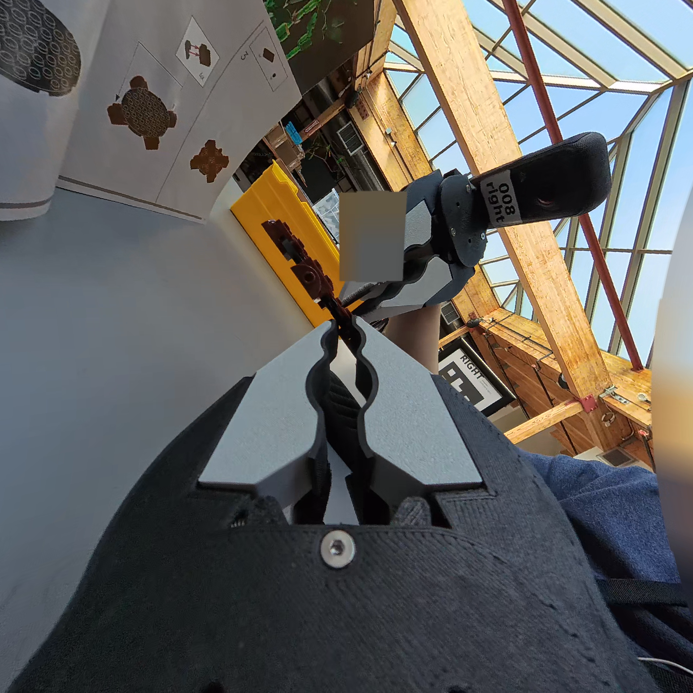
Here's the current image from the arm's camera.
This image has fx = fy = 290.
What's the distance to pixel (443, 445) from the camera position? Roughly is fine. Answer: About 7 centimetres.
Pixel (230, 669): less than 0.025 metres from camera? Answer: Nope.
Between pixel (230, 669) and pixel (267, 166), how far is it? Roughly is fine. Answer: About 525 centimetres.
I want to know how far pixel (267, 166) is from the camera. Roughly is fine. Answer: About 436 centimetres.
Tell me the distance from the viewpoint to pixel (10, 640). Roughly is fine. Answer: About 8 centimetres.
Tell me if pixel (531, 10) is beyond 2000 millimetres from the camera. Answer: Yep.
